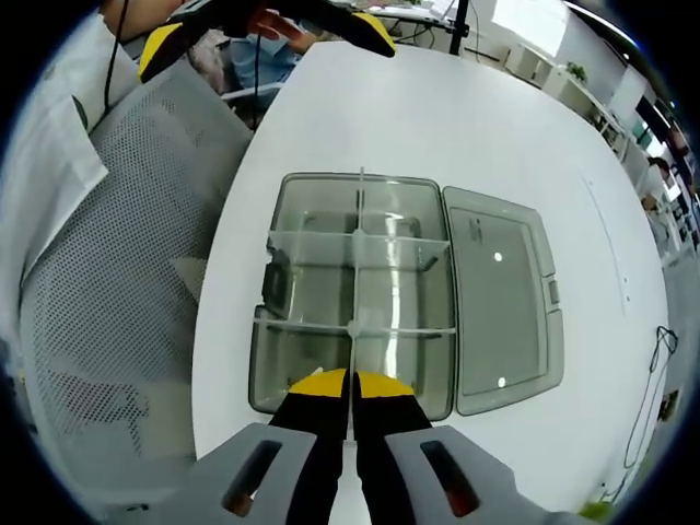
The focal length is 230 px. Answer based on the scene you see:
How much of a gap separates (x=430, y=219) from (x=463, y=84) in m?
0.402

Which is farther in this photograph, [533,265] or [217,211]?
[217,211]

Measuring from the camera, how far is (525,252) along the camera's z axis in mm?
159

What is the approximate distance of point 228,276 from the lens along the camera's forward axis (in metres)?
0.179

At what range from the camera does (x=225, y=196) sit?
0.772 ft

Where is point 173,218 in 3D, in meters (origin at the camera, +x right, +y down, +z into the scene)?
(-0.176, -0.049, 0.177)

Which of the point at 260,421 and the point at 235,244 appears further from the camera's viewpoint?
the point at 235,244

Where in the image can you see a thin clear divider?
(362, 273)

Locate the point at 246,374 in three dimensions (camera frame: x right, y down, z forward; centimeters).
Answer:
(-7.9, 8.2, 15.1)

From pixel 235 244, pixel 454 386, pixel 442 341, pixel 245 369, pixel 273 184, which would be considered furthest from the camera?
pixel 273 184

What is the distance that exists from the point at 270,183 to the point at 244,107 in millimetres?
980

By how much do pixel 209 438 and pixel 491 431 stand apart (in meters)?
0.238

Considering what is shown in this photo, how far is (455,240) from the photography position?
0.158 meters

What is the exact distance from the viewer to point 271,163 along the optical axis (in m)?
0.223

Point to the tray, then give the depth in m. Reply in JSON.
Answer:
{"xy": [304, 370], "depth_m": 0.153}

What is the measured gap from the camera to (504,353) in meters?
0.131

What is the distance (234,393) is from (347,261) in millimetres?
138

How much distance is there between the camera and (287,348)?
0.159m

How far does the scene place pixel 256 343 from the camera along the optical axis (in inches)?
4.62
